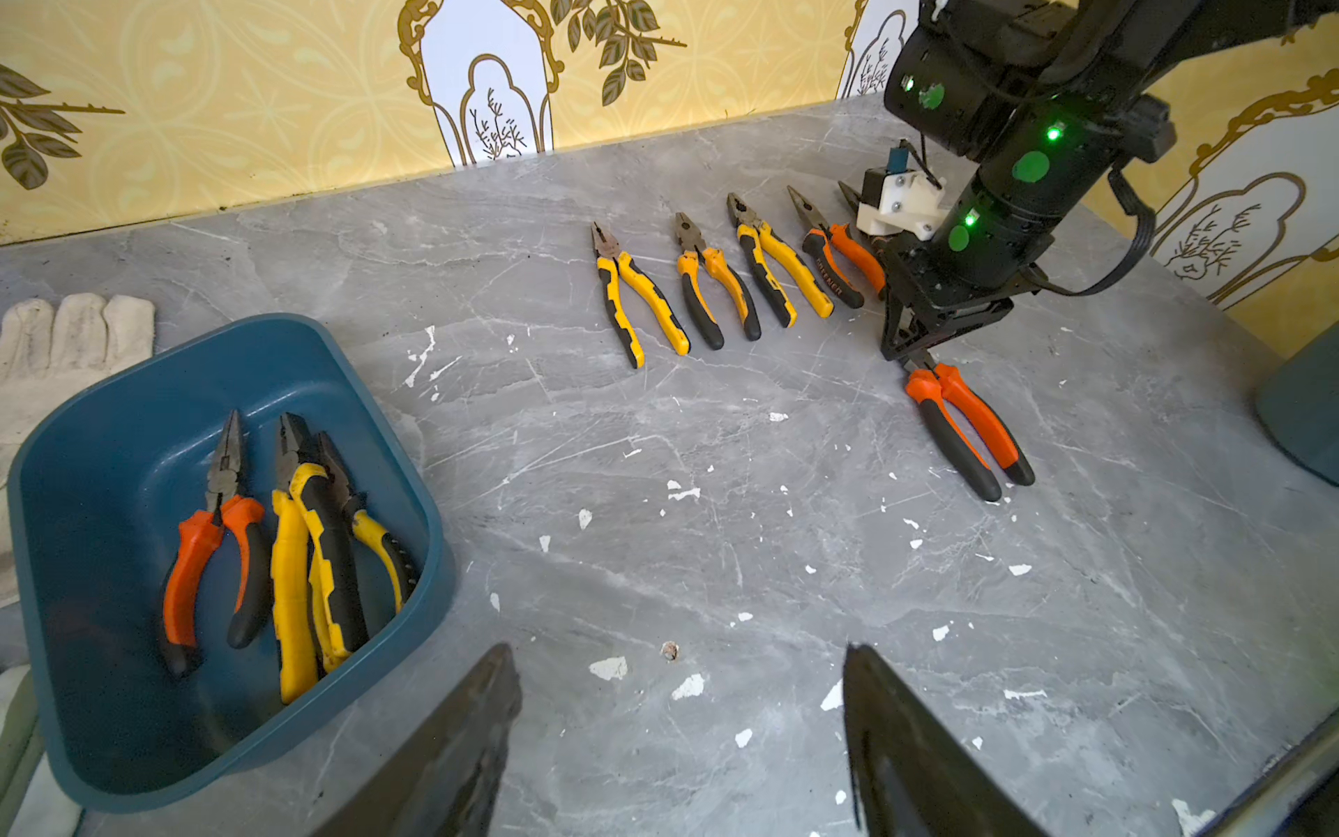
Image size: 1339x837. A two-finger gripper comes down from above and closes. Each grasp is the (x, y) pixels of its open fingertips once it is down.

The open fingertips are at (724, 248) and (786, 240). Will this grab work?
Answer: Yes

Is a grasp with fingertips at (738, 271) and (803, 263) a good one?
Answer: Yes

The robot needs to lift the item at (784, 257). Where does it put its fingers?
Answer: [[718, 250], [789, 236]]

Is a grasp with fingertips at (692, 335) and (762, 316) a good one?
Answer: No

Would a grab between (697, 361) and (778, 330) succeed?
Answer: No

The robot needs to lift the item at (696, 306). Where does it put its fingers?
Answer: [[664, 296], [743, 275]]

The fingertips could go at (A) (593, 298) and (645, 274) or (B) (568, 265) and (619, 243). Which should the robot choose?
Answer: A

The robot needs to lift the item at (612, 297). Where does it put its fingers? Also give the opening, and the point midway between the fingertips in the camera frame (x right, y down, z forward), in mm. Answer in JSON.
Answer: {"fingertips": [[593, 324], [662, 285]], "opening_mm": 77, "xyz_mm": [-40, -85, 425]}

